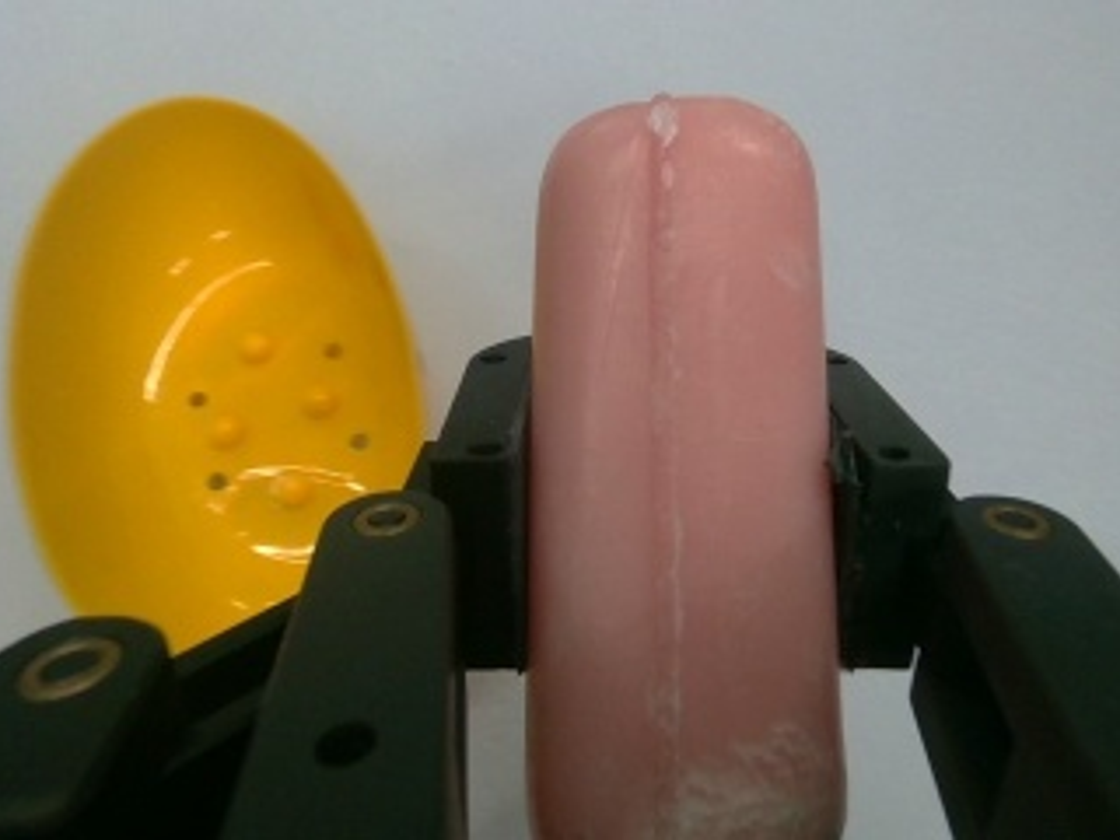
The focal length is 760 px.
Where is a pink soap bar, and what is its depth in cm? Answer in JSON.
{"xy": [684, 705], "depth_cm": 7.2}
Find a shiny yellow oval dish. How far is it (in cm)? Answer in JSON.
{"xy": [218, 404], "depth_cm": 17.2}
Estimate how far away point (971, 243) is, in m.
0.232
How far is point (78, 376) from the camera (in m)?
0.151
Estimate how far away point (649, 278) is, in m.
0.077
